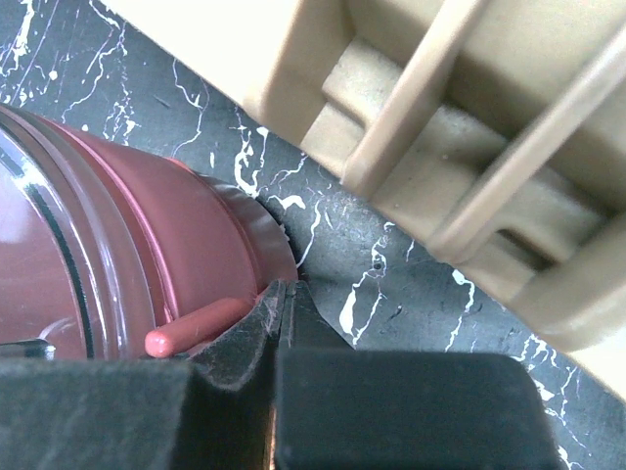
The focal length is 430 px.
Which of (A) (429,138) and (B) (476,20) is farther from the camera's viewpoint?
(A) (429,138)

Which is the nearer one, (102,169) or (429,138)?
(429,138)

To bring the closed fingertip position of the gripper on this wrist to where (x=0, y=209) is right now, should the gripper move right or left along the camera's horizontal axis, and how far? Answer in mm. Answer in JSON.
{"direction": "left", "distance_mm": 65}

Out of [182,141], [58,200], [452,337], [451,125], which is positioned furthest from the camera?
[182,141]

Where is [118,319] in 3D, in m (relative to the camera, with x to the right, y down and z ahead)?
(-0.042, 0.018, 0.091)

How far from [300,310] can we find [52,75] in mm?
305

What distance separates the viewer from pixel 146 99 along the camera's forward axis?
11.47 inches

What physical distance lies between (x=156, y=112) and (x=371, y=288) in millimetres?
187

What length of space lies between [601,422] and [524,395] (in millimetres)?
262

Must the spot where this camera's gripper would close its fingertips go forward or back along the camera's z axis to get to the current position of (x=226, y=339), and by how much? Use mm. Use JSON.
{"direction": "back", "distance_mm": 58}

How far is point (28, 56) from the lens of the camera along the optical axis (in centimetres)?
31.2

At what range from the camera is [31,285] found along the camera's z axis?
0.101 m

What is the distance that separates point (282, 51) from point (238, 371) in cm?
5.0

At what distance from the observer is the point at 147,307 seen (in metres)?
0.097

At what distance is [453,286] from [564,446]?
107 millimetres

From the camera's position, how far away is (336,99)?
7.4 cm

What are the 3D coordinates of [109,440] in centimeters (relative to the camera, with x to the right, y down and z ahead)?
(-1.4, 1.4, 2.9)

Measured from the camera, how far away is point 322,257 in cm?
26.5

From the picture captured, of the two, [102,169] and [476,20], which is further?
[102,169]

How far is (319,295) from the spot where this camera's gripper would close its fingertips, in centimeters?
11.9

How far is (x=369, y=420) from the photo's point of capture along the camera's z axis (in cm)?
3.0

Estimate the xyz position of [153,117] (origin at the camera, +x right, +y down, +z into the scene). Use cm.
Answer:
(-11.0, -8.0, 29.0)

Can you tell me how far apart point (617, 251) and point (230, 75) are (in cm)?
6.6

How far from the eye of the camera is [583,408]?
0.234m

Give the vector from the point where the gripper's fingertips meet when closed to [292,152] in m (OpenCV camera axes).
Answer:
(-0.003, -0.072, 0.121)

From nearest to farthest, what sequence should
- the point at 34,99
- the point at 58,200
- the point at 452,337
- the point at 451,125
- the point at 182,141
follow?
1. the point at 451,125
2. the point at 58,200
3. the point at 452,337
4. the point at 182,141
5. the point at 34,99

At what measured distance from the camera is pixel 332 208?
264 millimetres
